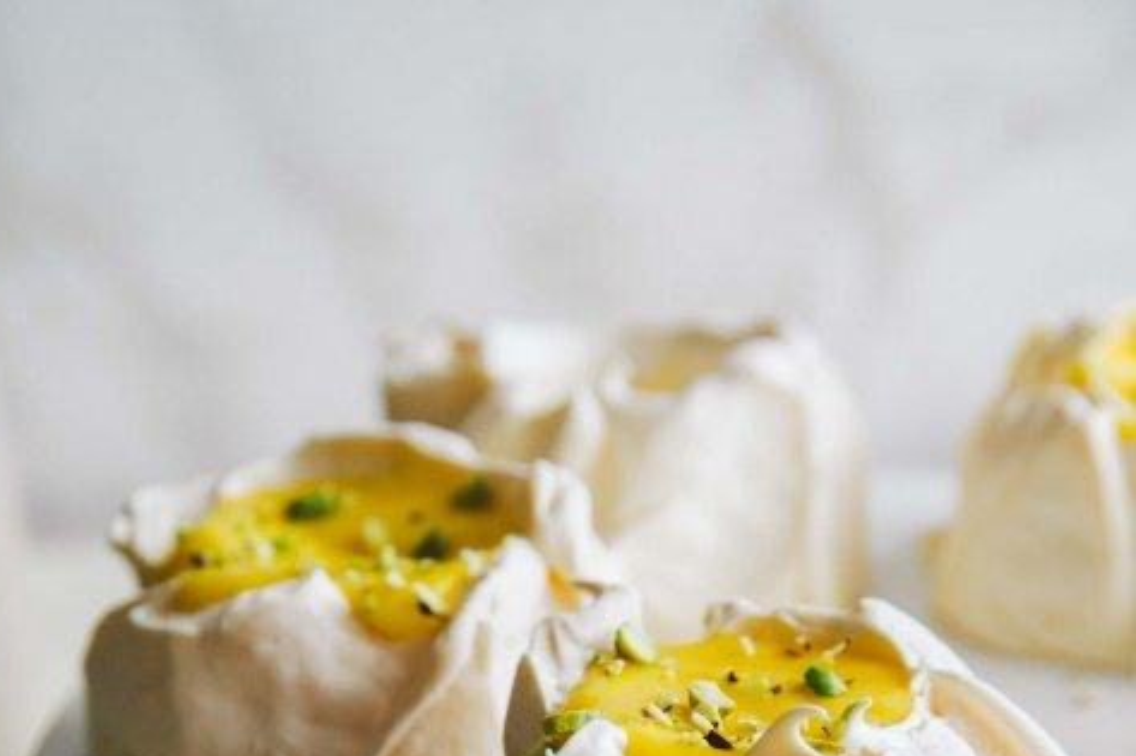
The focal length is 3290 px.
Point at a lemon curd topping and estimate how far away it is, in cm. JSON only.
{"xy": [351, 538], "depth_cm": 54.1}
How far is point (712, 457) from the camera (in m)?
0.58
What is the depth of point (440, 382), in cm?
63.3
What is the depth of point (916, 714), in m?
0.45
